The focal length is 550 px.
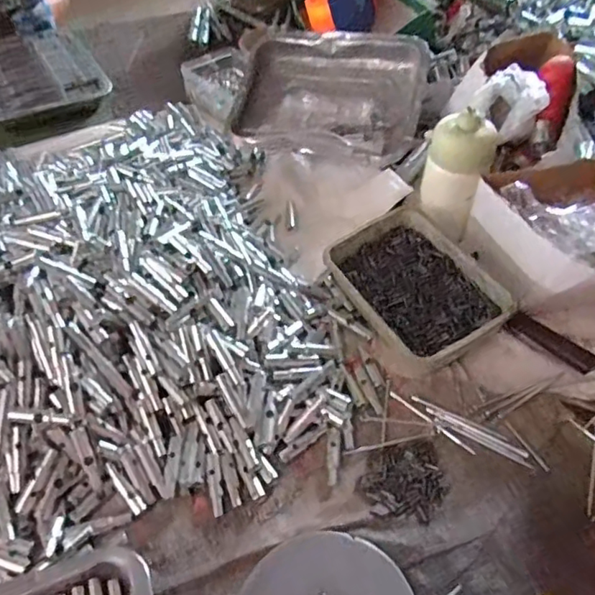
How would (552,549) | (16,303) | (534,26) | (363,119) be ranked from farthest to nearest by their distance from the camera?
1. (534,26)
2. (363,119)
3. (16,303)
4. (552,549)

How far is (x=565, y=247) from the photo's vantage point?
526mm

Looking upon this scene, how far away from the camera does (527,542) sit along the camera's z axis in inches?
16.61

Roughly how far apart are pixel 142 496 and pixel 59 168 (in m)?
0.408

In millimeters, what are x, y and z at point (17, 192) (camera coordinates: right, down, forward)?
(-304, -113, 597)

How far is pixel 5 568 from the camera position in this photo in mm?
411

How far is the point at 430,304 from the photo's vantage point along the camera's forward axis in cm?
55.0

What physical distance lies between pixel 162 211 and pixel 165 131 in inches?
9.44

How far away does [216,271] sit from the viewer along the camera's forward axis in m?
0.530

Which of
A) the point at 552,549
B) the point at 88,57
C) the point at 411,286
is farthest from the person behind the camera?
the point at 88,57

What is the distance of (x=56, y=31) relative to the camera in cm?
95.0

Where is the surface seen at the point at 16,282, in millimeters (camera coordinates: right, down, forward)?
(-255, -13, 499)

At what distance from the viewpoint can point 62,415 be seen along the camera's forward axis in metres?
0.442

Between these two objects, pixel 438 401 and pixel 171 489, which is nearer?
pixel 171 489

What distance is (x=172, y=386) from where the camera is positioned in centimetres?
47.7

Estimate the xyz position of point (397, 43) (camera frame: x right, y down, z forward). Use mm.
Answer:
(129, -330, 715)

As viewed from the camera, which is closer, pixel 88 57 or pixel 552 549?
pixel 552 549

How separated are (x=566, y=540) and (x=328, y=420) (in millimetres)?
205

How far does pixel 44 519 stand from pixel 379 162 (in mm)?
526

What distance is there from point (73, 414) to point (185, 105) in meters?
0.558

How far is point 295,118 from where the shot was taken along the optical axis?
73.8 centimetres

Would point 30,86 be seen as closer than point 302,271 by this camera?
No

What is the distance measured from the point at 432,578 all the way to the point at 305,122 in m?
0.555
